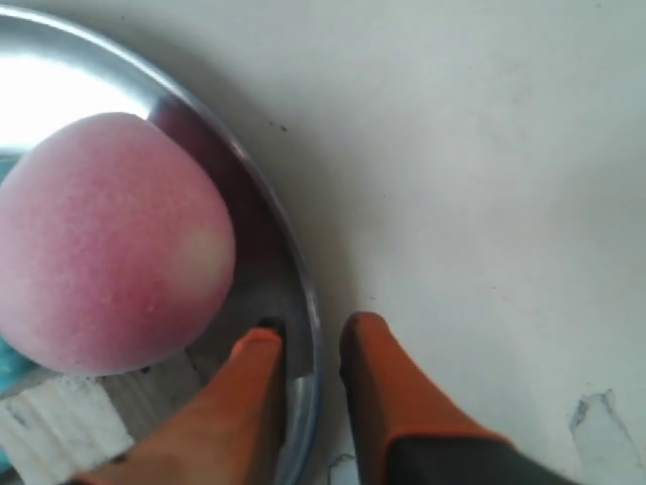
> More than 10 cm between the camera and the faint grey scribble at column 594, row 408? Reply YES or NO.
YES
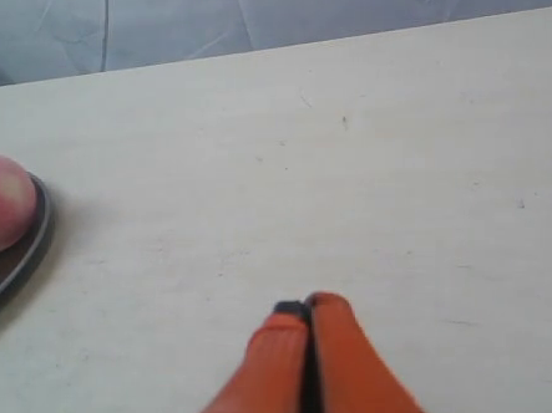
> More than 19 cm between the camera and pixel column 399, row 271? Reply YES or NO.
YES
